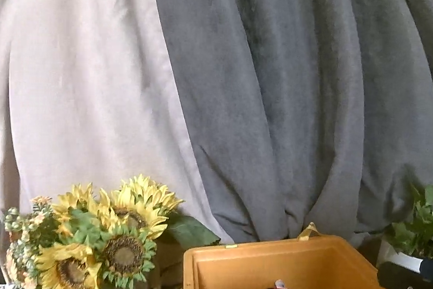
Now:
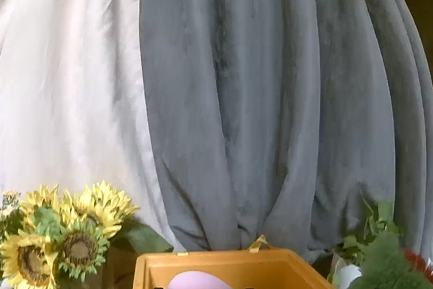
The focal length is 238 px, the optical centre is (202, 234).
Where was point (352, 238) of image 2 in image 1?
[402, 226]
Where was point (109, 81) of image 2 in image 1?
[136, 69]
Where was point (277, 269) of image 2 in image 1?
[326, 257]
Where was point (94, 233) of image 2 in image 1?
[139, 236]
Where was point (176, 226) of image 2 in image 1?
[220, 214]
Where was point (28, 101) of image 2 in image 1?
[49, 99]
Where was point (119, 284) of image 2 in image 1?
[162, 278]
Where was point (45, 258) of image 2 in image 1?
[87, 269]
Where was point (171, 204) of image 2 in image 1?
[213, 193]
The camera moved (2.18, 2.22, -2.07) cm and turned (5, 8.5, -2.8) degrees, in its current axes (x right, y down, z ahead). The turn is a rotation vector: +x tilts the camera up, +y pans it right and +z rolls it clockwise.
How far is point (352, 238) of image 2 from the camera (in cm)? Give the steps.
In image 1: (402, 226)
Lens distortion: too large to triangulate
Estimated depth ≈ 36.7 cm
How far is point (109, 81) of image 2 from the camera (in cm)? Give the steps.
In image 1: (136, 69)
Lens distortion: too large to triangulate
Estimated depth ≈ 33.8 cm
